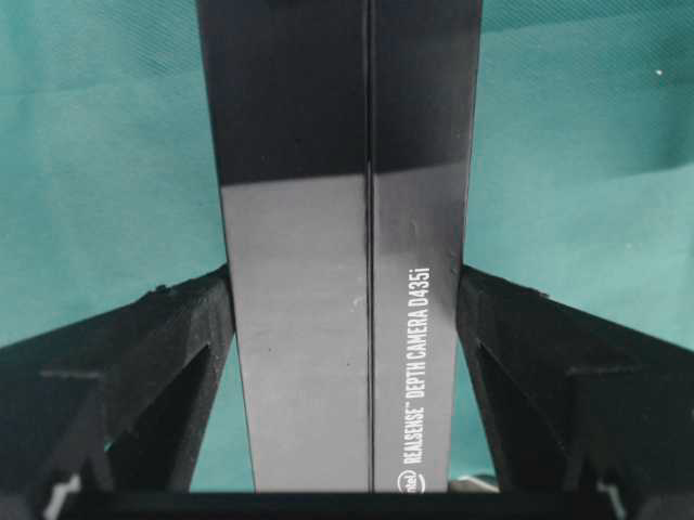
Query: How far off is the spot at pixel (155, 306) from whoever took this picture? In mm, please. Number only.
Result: 127
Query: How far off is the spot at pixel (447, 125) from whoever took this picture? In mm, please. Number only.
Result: 135
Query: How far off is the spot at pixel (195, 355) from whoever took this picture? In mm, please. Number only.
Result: 137
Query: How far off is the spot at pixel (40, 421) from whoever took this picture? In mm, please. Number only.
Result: 87
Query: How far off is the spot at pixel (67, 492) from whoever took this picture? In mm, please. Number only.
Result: 85
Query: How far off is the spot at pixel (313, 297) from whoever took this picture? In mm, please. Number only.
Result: 150
